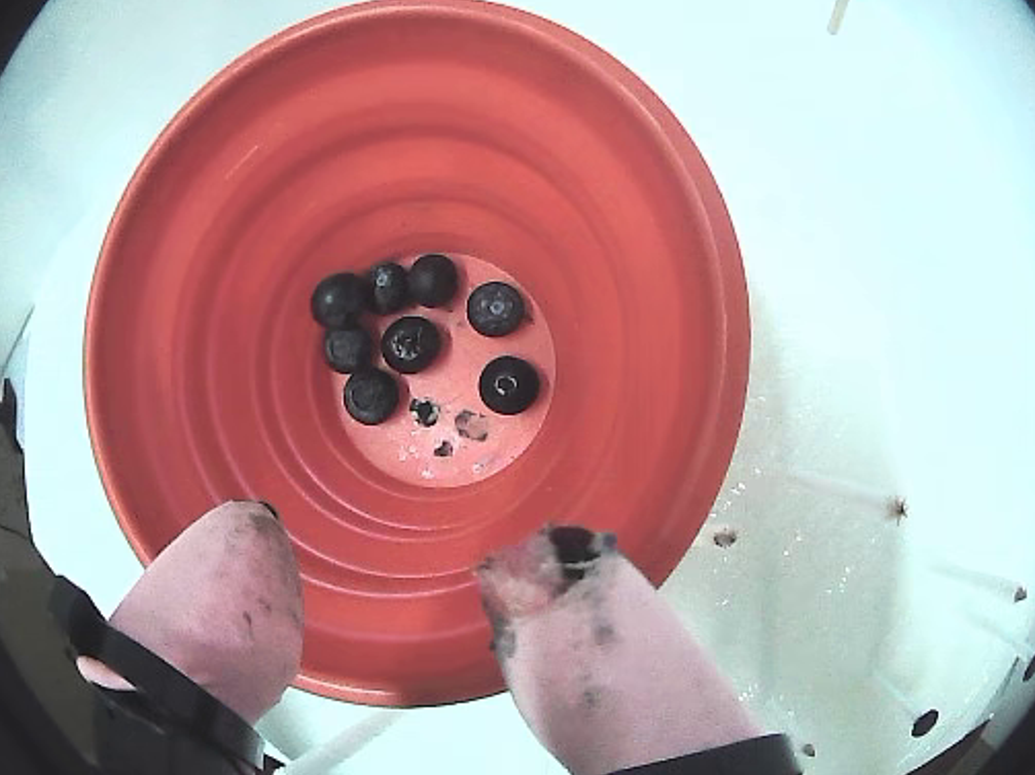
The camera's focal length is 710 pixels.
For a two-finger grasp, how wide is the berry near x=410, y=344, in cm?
1.8 centimetres

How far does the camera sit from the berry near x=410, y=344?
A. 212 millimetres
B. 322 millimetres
A

